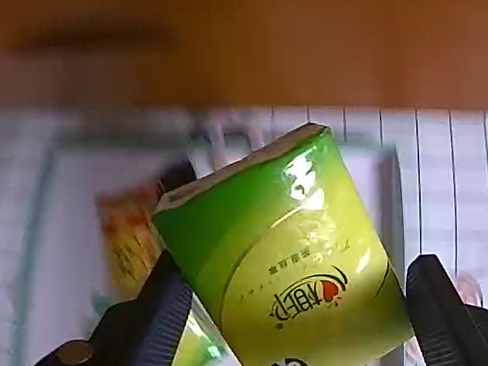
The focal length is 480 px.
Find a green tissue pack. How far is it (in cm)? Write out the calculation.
Position in the image: (286, 271)
Edge pixels: (208, 312), (373, 226)
Size in pixels = √((373 − 208)² + (312 − 226)²) = 186 px
Actual size ≈ 4.2 cm
Depth = focal length × actual size ÷ size in pixels = 480 × 4.2 ÷ 186 = 10.8 cm
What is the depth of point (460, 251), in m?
0.329
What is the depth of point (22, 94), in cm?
24.7
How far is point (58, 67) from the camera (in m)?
0.219
